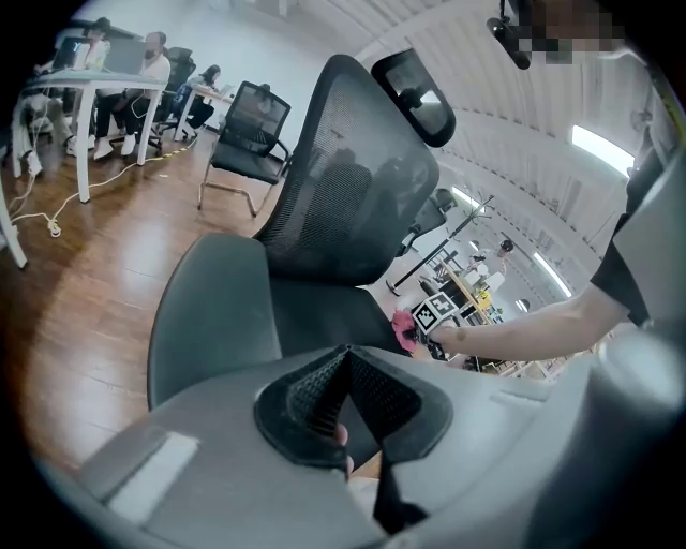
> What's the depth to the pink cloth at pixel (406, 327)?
I'd estimate 0.49 m.
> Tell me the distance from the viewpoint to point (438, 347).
That's 0.36 m.
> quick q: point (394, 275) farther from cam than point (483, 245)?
no
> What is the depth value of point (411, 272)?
Its depth is about 2.01 m.
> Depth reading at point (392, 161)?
0.37 m, roughly.
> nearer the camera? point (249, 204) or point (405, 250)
That would be point (249, 204).
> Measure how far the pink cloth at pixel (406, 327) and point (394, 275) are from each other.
It comes to 2.08 m.
